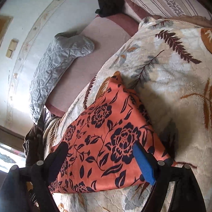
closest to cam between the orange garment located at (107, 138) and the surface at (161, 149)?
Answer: the surface at (161, 149)
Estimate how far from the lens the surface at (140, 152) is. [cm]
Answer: 9.3 cm
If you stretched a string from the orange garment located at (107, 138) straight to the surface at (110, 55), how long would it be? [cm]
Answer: 42.3 cm
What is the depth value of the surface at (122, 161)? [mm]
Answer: 138 mm
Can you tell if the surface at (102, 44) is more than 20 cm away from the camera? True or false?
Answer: true
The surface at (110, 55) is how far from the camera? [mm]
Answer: 463 mm
